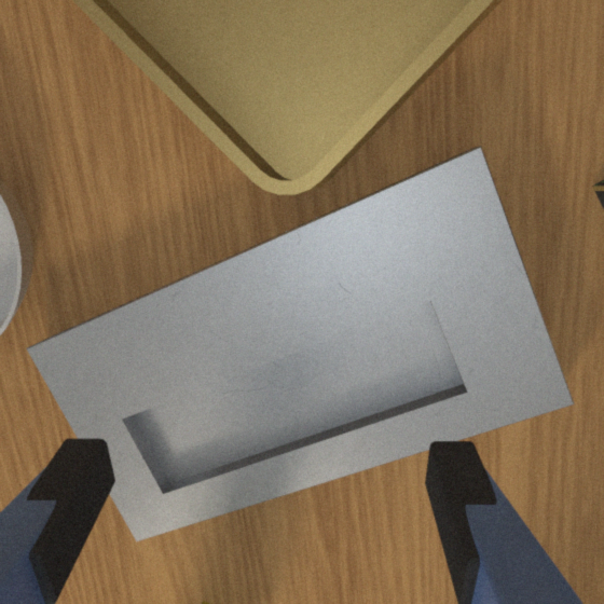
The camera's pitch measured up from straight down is 16 degrees.
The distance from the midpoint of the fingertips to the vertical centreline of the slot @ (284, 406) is 2.0cm.
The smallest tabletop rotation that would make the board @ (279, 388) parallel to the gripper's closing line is 24 degrees.
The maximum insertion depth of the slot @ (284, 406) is 0.7cm.
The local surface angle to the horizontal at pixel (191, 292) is 0 degrees.
